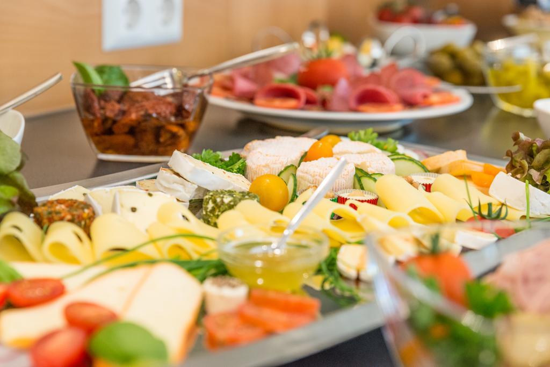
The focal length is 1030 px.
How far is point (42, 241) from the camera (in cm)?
80.5
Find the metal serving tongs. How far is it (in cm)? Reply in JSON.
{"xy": [232, 64], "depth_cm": 118.8}
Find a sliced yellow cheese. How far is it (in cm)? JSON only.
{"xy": [167, 307], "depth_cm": 71.5}
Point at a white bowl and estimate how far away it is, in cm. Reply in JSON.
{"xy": [428, 35], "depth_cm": 176.8}
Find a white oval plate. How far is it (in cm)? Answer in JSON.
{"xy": [342, 117], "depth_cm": 120.9}
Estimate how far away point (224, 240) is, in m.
0.780
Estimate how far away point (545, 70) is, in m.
1.433
